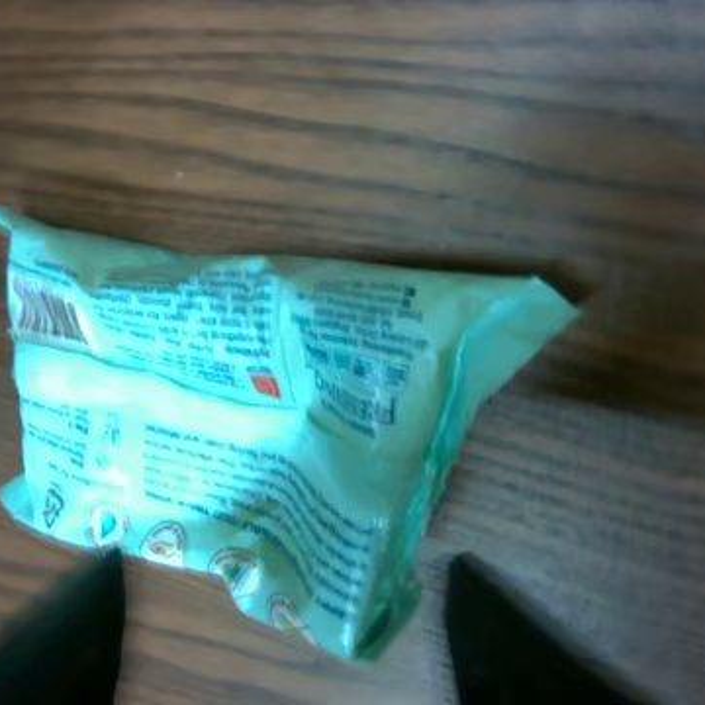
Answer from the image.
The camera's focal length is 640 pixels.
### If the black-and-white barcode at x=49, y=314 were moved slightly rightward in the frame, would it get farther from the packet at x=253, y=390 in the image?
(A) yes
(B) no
B

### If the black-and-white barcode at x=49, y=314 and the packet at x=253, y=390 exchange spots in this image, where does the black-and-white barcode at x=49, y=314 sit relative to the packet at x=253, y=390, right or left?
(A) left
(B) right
B

